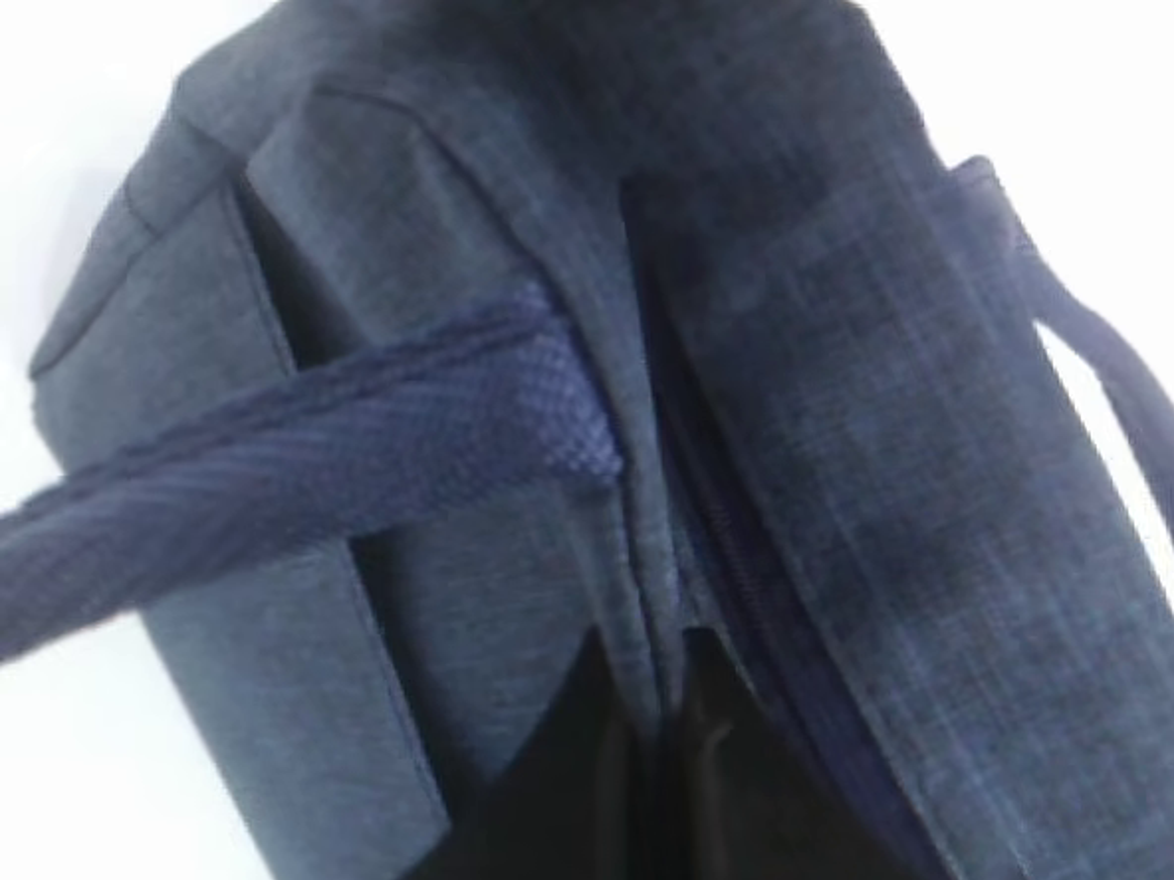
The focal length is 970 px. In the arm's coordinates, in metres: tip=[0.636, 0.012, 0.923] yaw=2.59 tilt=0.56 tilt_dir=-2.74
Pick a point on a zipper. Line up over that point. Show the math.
Zipper: at (724, 575)
Going straight down, the gripper lands at: (448, 613)
Error right in the image ≈ 0.015 m
Error up in the image ≈ 0.019 m
Image right, in the arm's axes = (cos(yaw), sin(yaw)) = (cos(2.59), sin(2.59)) = (-0.852, 0.524)
Image up, in the arm's axes = (-sin(yaw), cos(yaw)) = (-0.524, -0.852)
Move = error right * image right + error up * image up = 0.015 * (-0.852, 0.524) + 0.019 * (-0.524, -0.852) = (-0.023, -0.008) m
Goal = tip + move = (0.636, 0.012) + (-0.023, -0.008) = (0.613, 0.004) m
Distance to move = sqrt((-0.023)^2 + (-0.008)^2) = 0.024 m
Lined up to begin with (within 0.02 m)? 0.024 >= 0.02, so no
